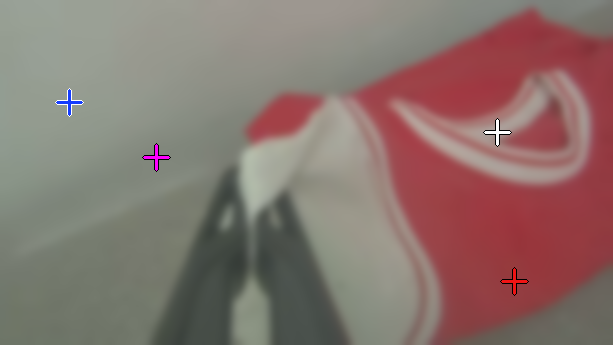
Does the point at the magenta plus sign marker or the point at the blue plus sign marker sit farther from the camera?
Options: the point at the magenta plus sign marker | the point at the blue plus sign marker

the point at the magenta plus sign marker

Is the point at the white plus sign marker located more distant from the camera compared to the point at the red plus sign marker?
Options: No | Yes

Yes

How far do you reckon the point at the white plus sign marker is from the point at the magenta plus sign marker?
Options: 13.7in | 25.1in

13.7in

